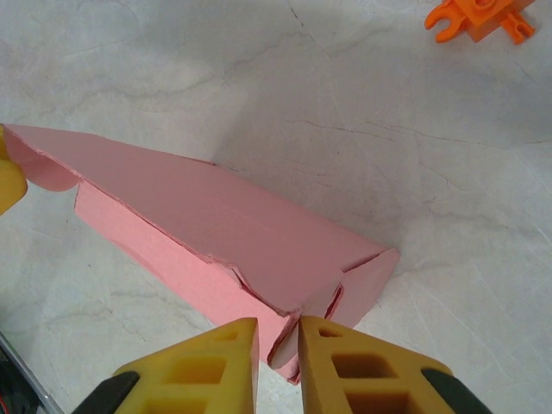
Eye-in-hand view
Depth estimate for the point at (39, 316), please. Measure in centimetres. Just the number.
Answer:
39.8
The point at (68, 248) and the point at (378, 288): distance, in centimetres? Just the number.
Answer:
33.1
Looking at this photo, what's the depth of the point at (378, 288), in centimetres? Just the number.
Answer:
18.9
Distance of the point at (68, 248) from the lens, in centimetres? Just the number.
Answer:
36.6
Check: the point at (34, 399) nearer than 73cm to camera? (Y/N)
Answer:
Y.
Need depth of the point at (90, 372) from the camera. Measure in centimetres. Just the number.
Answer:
34.9
